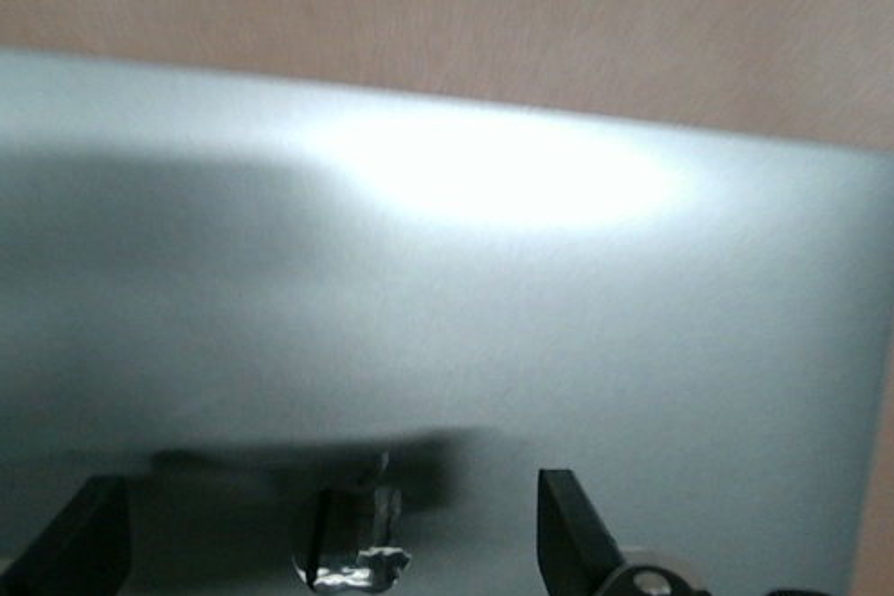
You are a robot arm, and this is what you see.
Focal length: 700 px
Seen from the camera, the laptop lies at a depth of 16.5 cm.
Aiming the tool tip at the laptop without moving forward requires 2.2 cm to the left and 4.5 cm up.
